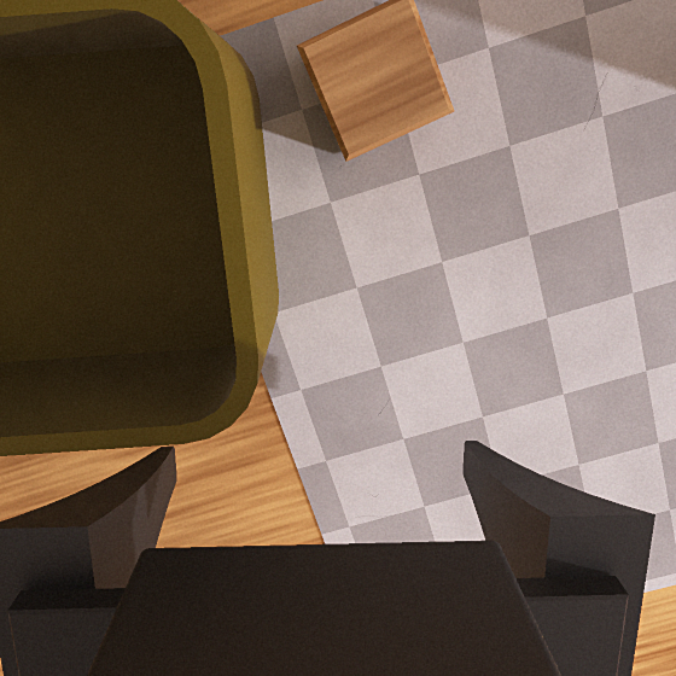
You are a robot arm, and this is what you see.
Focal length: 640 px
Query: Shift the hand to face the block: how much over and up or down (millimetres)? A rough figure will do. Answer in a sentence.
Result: Aiming the tool tip at the block without moving forward requires 13 mm right and 98 mm up.
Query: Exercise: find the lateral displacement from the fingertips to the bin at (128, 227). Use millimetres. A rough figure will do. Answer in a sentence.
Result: Measured left/right from the fingertips, the bin sits 53 mm left.
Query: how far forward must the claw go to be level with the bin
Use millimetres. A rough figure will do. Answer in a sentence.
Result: Ignoring sideways offset, the bin is ahead of the fingertips along the gripper's axis by 23 mm.
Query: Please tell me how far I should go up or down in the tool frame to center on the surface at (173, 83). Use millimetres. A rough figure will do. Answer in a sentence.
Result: To bring the jaws onto the surface at (173, 83) vertically in the wrist view, the gripper should travel 98 mm up.
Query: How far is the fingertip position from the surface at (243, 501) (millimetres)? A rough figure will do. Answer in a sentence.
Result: From the fingertips, the distance to the surface at (243, 501) comes to 49 mm.
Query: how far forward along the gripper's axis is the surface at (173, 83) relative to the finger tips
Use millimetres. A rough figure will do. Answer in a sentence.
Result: The surface at (173, 83) lies ahead of the gripper tips, along the gripper axis, by 21 mm.
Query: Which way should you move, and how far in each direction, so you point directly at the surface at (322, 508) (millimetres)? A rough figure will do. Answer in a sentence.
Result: To point right at the surface at (322, 508), I need to shift 1 mm right and 32 mm down.
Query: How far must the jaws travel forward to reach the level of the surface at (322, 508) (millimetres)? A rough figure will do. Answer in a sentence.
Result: The approach depth from the fingertips to the surface at (322, 508) is about 28 mm.
